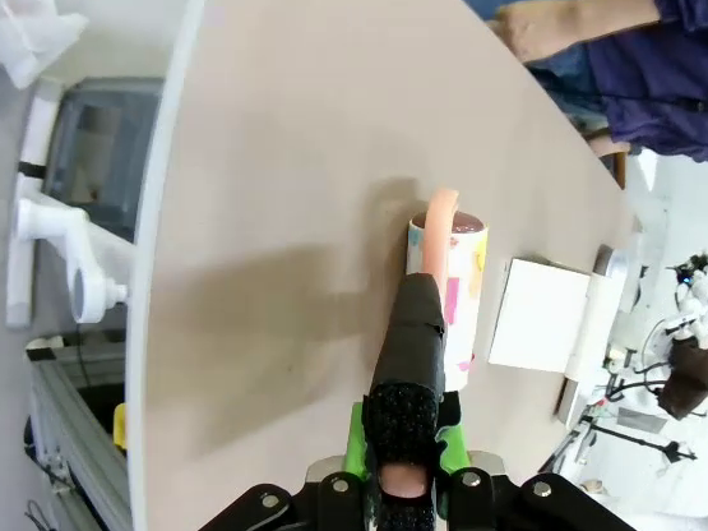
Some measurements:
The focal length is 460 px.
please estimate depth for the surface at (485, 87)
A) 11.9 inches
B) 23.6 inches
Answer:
A)
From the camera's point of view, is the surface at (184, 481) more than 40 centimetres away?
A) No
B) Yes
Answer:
A)
